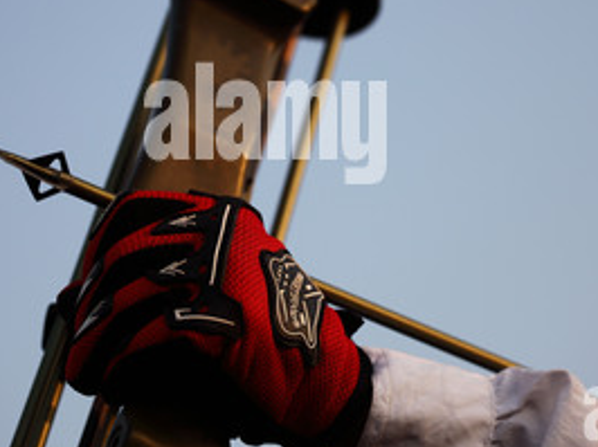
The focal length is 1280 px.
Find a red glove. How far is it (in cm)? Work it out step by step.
Pixel: (214, 320)
Edge pixels: (86, 248), (369, 407)
Apparent span = √((369 − 86)² + (407 − 248)²) = 325 px
Physical span ≈ 12.7 cm
Depth = focal length × physical span / apparent span = 1280 × 12.7 / 325 = 50.0 cm
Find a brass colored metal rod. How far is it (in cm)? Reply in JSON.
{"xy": [324, 288], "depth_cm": 60.4}
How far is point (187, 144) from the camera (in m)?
0.651
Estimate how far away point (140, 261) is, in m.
0.502
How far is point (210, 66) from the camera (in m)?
0.683
